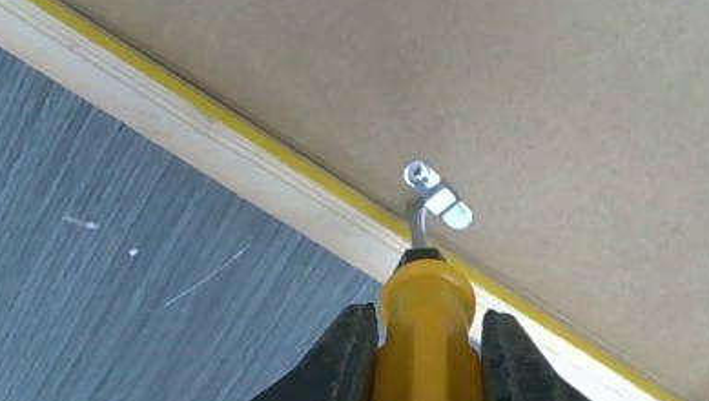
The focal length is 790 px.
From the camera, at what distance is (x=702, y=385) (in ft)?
0.743

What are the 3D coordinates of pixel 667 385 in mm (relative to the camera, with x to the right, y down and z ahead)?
(95, 56, 228)

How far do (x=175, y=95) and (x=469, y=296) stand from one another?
0.348ft

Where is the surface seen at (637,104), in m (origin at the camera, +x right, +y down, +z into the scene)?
(0.073, -0.025, 0.198)

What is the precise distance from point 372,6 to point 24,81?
10.3 cm

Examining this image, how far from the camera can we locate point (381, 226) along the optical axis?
0.218 m

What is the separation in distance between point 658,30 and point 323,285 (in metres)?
0.121

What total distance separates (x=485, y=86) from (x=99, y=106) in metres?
0.101

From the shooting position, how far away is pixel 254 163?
0.707 feet

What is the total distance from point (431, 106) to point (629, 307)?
3.24 inches

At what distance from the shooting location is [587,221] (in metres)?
0.213

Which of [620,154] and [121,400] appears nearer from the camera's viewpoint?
[620,154]

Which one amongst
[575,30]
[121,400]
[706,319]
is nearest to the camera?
[575,30]

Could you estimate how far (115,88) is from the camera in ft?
0.696

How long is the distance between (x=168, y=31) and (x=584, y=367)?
147mm

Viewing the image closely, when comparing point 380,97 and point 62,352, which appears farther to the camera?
point 62,352

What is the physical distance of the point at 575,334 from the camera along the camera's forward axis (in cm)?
22.5

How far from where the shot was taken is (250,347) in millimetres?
256

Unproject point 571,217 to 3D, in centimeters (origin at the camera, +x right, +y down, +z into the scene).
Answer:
(6.0, 0.5, 21.3)

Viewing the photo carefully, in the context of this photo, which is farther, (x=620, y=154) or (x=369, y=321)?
(x=620, y=154)

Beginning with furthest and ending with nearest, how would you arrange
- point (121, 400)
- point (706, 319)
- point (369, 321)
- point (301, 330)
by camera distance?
point (121, 400), point (301, 330), point (706, 319), point (369, 321)

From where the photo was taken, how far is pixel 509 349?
0.115 metres

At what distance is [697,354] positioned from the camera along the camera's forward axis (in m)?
0.223
